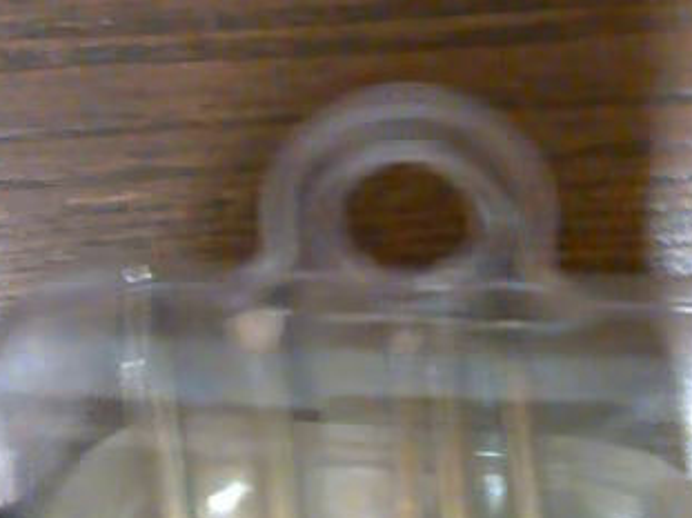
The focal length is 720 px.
Judging by eye, the spot at x=613, y=263 is three inches from the camera.
The estimated depth of the spot at x=156, y=143 from the camera is three inches.
The distance from the spot at x=548, y=296 to the spot at x=156, y=143 is two inches.
The spot at x=639, y=303 lies at roughly three inches from the camera.
The picture puts the spot at x=684, y=416 at a depth of three inches.
Measured point to point, the spot at x=613, y=263 and the spot at x=410, y=147 are one inch apart.
From where the picture was taken, the spot at x=410, y=147 is about three inches away.
